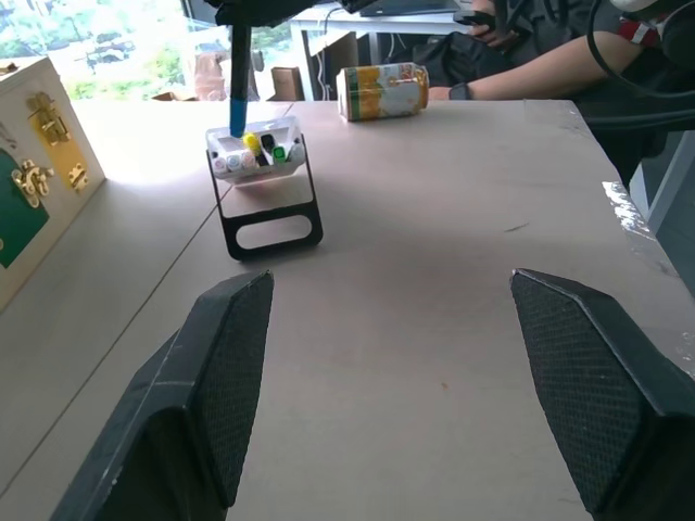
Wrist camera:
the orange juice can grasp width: 6.0cm.
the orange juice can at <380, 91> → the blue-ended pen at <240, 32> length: 24.3cm.
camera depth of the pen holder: 42.3cm.
